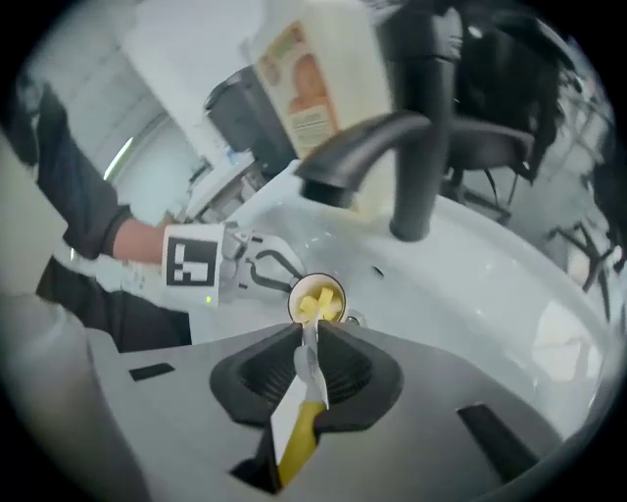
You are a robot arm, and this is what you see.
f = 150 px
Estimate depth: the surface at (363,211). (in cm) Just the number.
16.7

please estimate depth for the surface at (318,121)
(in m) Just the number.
0.103

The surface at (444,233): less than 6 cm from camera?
no

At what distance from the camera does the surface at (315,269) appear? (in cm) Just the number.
30.5

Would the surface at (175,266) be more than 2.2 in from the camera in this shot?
yes

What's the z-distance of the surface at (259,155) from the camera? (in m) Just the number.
1.168

